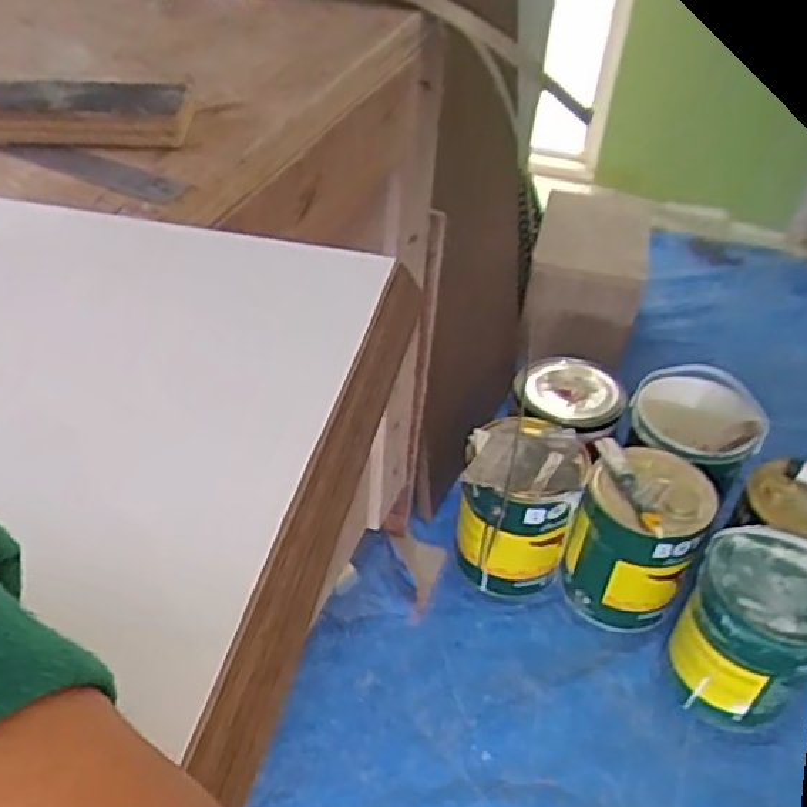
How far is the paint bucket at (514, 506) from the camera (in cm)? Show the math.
Opposite edges: (520, 416), (520, 596)
True span ~ 25.9 cm
Apparent span = 596 - 416 = 180 px
Focal length ~ 840 px
Depth = focal length * true span / apparent span = 840 * 25.9 / 180 = 120.9 cm
